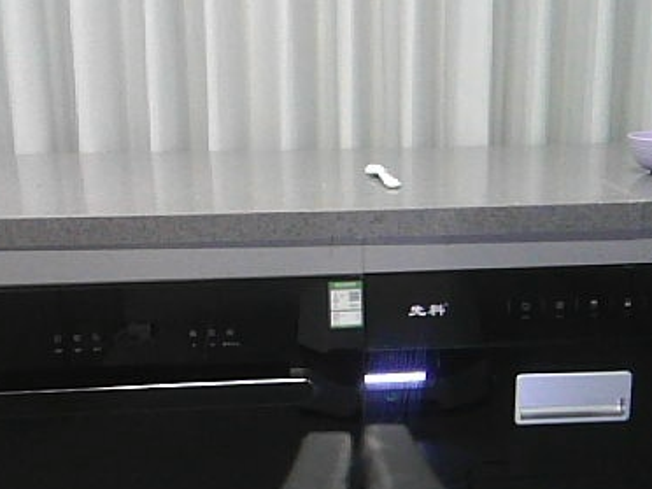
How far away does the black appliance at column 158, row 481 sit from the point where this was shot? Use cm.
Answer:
about 118.7 cm
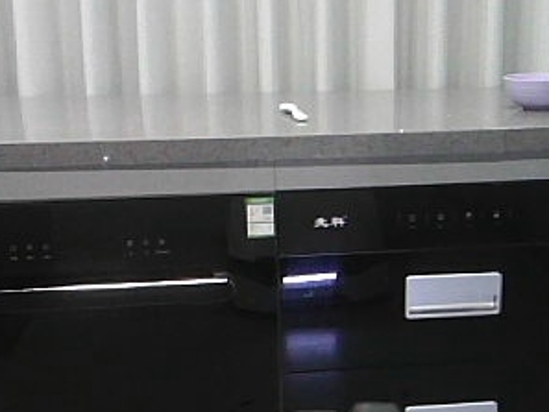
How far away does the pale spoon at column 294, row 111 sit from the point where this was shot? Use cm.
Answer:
about 160.5 cm
